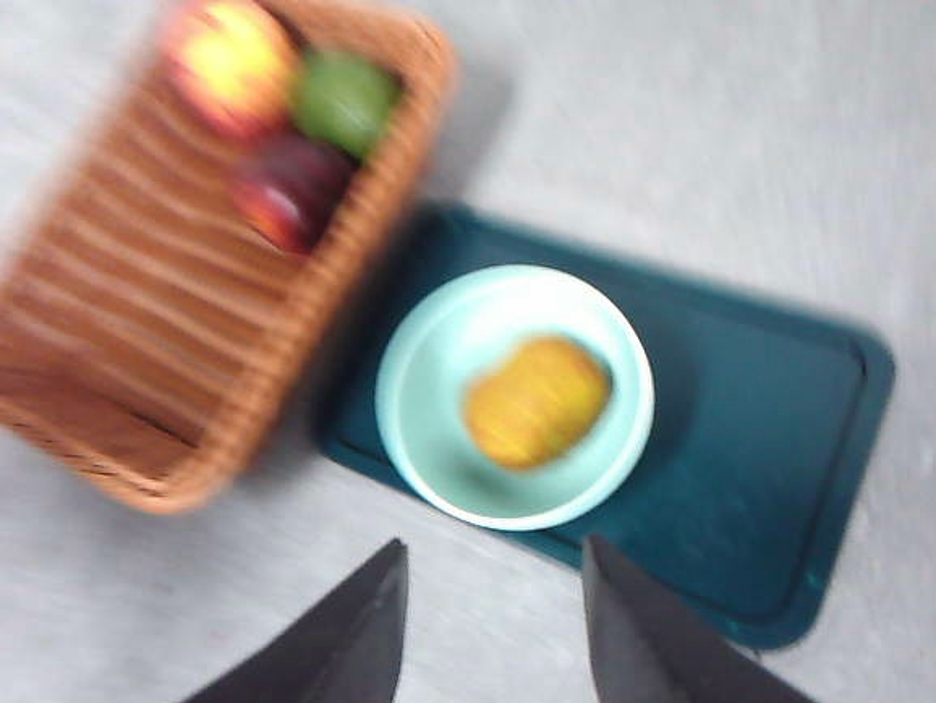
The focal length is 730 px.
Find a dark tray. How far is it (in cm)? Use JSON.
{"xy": [732, 506], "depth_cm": 34.4}
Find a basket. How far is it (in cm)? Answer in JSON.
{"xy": [146, 332], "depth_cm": 44.4}
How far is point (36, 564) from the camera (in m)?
0.41
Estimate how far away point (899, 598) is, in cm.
31.9
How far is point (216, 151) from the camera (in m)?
0.47
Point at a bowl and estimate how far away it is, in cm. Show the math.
Position in the image: (459, 332)
Endpoints: (419, 494), (609, 303)
Size in the image = √((609 − 419)² + (494 − 303)²) = 269 px
Real size ≈ 12.1 cm
Distance from the camera = focal length × real size / size in the image = 730 × 12.1 / 269 = 32.8 cm
